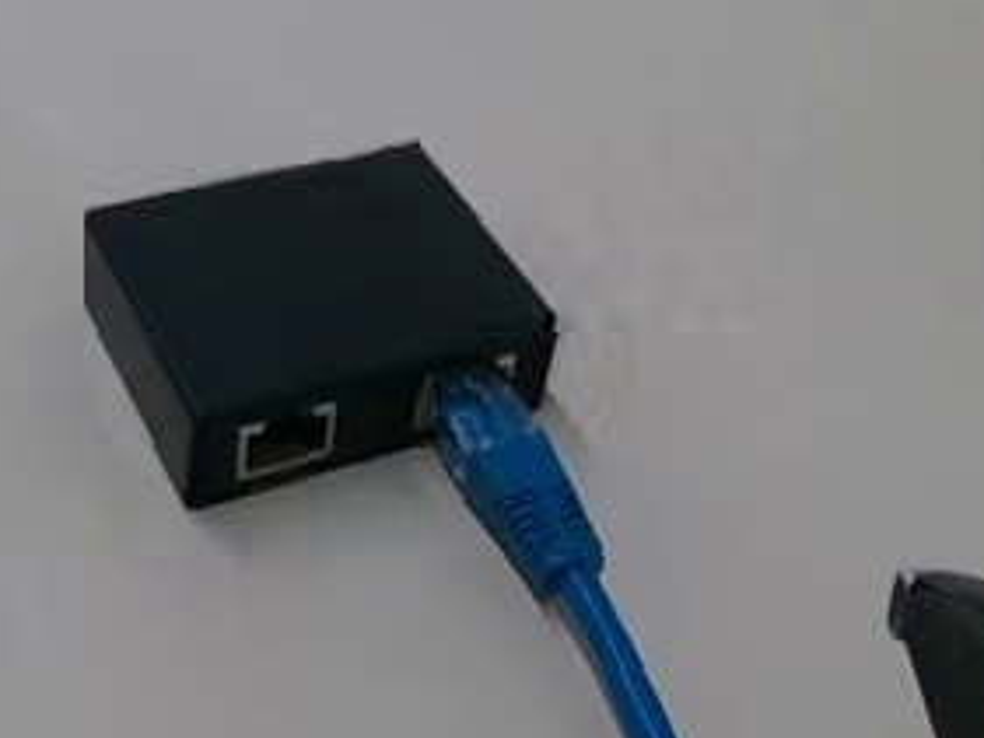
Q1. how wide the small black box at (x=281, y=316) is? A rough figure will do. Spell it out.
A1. six centimetres

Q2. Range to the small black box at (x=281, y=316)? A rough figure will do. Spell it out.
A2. nineteen centimetres

